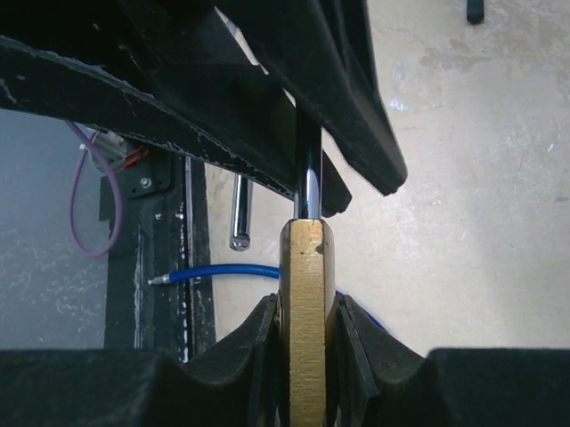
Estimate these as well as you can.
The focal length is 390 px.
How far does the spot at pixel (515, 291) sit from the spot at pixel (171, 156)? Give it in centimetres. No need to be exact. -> 43
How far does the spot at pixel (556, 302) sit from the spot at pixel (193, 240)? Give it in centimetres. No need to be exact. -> 38
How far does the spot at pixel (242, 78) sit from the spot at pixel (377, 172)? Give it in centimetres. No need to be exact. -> 5
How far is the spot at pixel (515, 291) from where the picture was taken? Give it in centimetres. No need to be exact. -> 33
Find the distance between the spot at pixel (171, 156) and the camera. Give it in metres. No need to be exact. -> 0.52
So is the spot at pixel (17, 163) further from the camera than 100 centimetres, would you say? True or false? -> false
